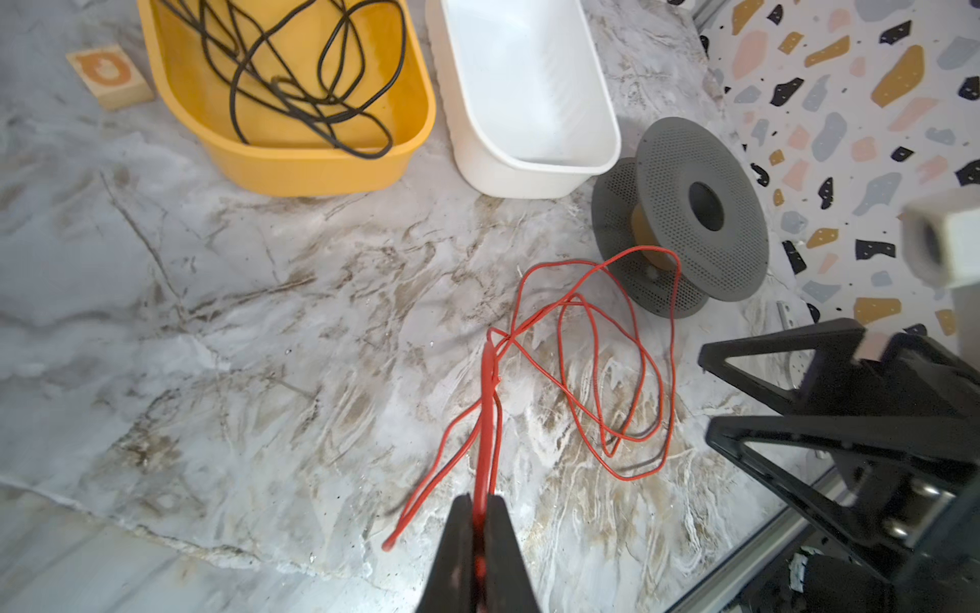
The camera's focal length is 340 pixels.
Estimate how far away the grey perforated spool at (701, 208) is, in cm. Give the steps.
Physical size ≈ 19.5 cm
Edge pixels: (661, 119), (743, 299)
Apparent size = √((743 − 661)² + (299 − 119)²) = 198 px
Distance = focal length × physical size ÷ apparent size = 340 × 19.5 ÷ 198 = 33.5 cm
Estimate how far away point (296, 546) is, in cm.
21.7
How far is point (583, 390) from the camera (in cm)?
32.9
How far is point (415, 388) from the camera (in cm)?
26.8
